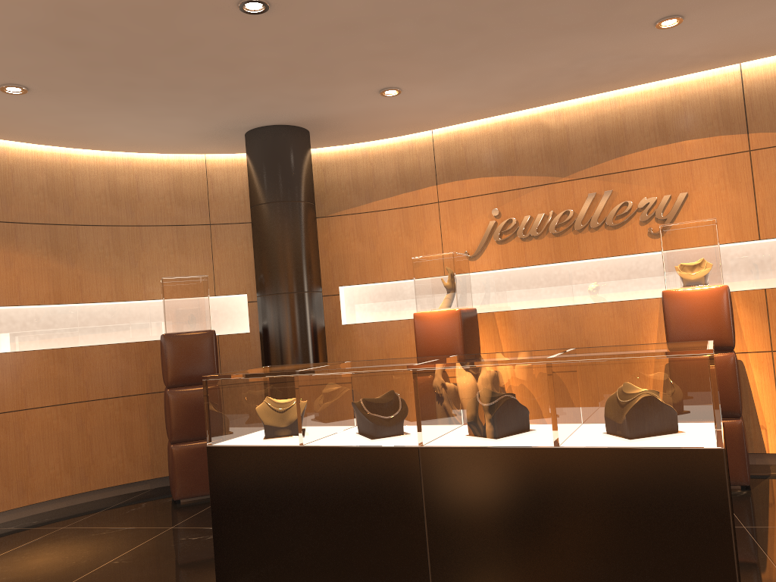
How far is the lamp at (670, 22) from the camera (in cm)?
457.7
